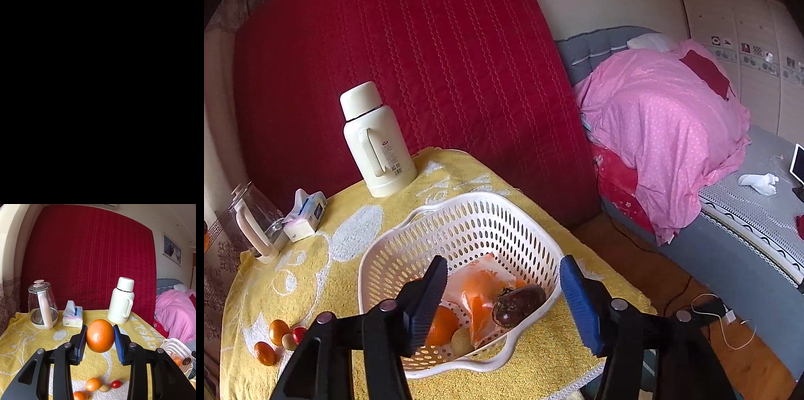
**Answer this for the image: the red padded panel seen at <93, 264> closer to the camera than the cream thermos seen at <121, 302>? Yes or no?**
no

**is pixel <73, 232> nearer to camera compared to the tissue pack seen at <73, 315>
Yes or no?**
no

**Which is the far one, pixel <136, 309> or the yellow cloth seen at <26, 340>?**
pixel <136, 309>

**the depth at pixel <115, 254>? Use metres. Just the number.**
0.959

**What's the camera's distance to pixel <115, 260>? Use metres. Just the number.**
0.970

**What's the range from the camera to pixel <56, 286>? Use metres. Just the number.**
0.848

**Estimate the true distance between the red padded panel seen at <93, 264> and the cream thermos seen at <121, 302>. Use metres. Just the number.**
0.625

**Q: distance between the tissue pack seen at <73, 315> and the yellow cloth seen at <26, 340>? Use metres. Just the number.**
0.244

